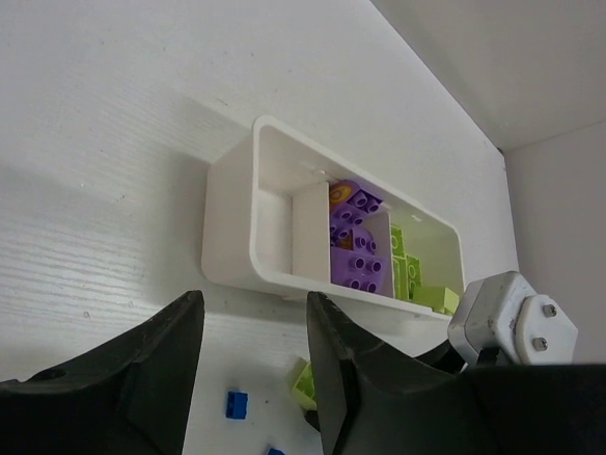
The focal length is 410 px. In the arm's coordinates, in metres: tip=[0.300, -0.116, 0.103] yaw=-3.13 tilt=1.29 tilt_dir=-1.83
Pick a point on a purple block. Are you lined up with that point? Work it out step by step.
Purple block: at (358, 270)
Going straight down, the gripper lands at: (137, 325)
Offset right in the picture ≈ 0.139 m
Offset up in the picture ≈ 0.045 m
Picture right, in the arm's axes = (cos(yaw), sin(yaw)) = (cos(-3.13), sin(-3.13)) = (-1.000, -0.012)
Picture up, in the arm's axes = (-sin(yaw), cos(yaw)) = (0.012, -1.000)
Move = offset right × picture right + offset up × picture up = 0.139 × (-1.000, -0.012) + 0.045 × (0.012, -1.000) = (-0.138, -0.047) m
Target = tip + move = (0.300, -0.116) + (-0.138, -0.047) = (0.162, -0.163) m
Length of the move = √((-0.138)² + (-0.047)²) = 0.146 m
Lined up (within 0.02 m)? 0.146 ≥ 0.02, so no
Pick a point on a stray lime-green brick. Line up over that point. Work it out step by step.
Stray lime-green brick: at (302, 389)
Going straight down, the gripper lands at: (137, 325)
Offset right in the picture ≈ 0.125 m
Offset up in the picture ≈ -0.036 m
Picture right, in the arm's axes = (cos(yaw), sin(yaw)) = (cos(-3.13), sin(-3.13)) = (-1.000, -0.012)
Picture up, in the arm's axes = (-sin(yaw), cos(yaw)) = (0.012, -1.000)
Move = offset right × picture right + offset up × picture up = 0.125 × (-1.000, -0.012) + (-0.036) × (0.012, -1.000) = (-0.125, 0.034) m
Target = tip + move = (0.300, -0.116) + (-0.125, 0.034) = (0.175, -0.082) m
Length of the move = √((-0.125)² + 0.034²) = 0.130 m
Lined up to begin with (within 0.02 m)? 0.130 ≥ 0.02, so no
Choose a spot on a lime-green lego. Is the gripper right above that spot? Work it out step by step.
Lime-green lego: at (441, 298)
Going straight down, the gripper lands at: (137, 325)
Offset right in the picture ≈ 0.264 m
Offset up in the picture ≈ 0.040 m
Picture right, in the arm's axes = (cos(yaw), sin(yaw)) = (cos(-3.13), sin(-3.13)) = (-1.000, -0.012)
Picture up, in the arm's axes = (-sin(yaw), cos(yaw)) = (0.012, -1.000)
Move = offset right × picture right + offset up × picture up = 0.264 × (-1.000, -0.012) + 0.040 × (0.012, -1.000) = (-0.264, -0.043) m
Target = tip + move = (0.300, -0.116) + (-0.264, -0.043) = (0.036, -0.159) m
Length of the move = √((-0.264)² + (-0.043)²) = 0.267 m
Lined up (within 0.02 m)? 0.267 ≥ 0.02, so no
